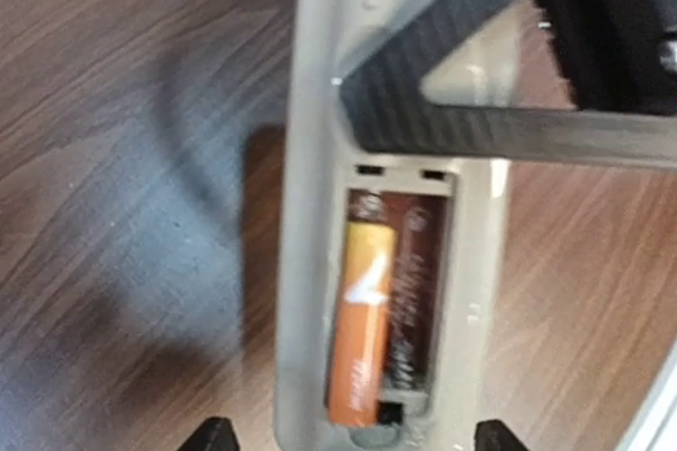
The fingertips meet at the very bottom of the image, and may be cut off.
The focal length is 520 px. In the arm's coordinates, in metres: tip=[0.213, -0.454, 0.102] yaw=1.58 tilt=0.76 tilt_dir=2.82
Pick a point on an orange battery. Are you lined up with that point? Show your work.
Orange battery: pixel (354, 376)
Going straight down, the gripper lands at: (330, 428)
Gap right in the picture ≈ 0.002 m
Gap up in the picture ≈ 0.014 m
Picture right, in the arm's axes = (cos(yaw), sin(yaw)) = (cos(1.58), sin(1.58)) = (-0.009, 1.000)
Picture up, in the arm's axes = (-sin(yaw), cos(yaw)) = (-1.000, -0.009)
Move = gap right × picture right + gap up × picture up = 0.002 × (-0.009, 1.000) + 0.014 × (-1.000, -0.009) = (-0.014, 0.002) m
New position = tip + move = (0.213, -0.454) + (-0.014, 0.002) = (0.199, -0.452) m
Length of the move = √((-0.014)² + 0.002²) = 0.014 m
Lined up (within 0.02 m)? 0.014 < 0.02, so yes
